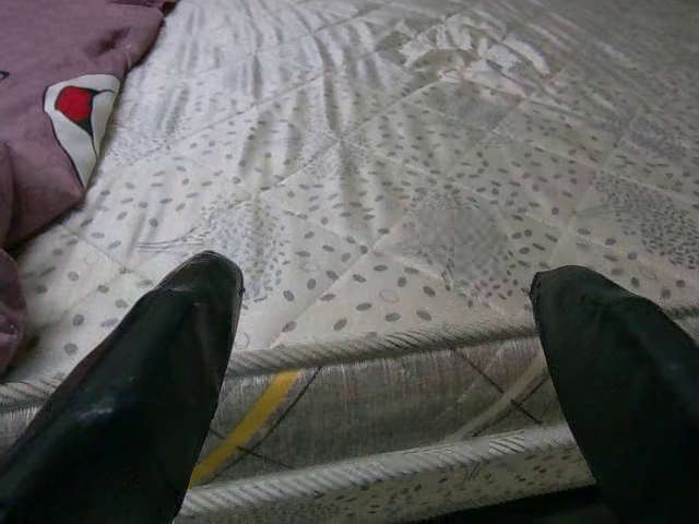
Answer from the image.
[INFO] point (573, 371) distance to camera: 8 centimetres
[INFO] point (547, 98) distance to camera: 48 centimetres
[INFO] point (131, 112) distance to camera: 39 centimetres
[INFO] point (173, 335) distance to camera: 7 centimetres
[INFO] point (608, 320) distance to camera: 7 centimetres
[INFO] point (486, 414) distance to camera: 25 centimetres
